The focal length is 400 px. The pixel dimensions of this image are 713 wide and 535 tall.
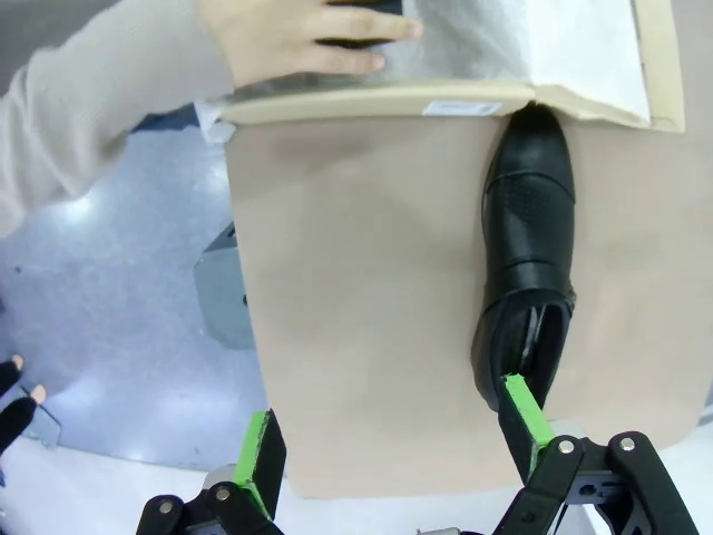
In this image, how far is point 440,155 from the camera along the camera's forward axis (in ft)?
1.117

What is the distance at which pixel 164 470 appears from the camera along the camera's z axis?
1611 millimetres

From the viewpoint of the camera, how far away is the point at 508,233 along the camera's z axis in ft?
1.006

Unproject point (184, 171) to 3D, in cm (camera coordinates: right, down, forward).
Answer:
(-58.9, -38.4, 118.4)

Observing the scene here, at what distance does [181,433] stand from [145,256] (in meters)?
0.769

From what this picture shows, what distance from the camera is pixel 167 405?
1.482 meters

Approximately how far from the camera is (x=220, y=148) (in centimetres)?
115.8

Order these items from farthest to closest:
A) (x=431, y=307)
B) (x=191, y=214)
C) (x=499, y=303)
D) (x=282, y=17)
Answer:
(x=191, y=214)
(x=431, y=307)
(x=499, y=303)
(x=282, y=17)

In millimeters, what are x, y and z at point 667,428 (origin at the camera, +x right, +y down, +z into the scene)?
(426, 196, 430)

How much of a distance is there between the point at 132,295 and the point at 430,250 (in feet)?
4.411

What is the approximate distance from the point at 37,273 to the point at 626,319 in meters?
1.937

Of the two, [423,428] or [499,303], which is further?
[423,428]

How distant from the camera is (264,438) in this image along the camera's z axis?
0.383ft

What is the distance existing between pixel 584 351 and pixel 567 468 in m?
0.367

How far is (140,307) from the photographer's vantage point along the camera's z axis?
1.347 m

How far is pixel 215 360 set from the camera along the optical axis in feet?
4.576

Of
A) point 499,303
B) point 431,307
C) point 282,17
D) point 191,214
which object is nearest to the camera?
point 282,17

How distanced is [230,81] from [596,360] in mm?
440

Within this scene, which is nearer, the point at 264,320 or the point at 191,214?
the point at 264,320

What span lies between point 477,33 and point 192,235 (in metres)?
1.207

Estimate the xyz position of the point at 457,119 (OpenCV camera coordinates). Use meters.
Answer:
(0.081, -0.150, 0.329)

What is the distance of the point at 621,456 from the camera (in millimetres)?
82
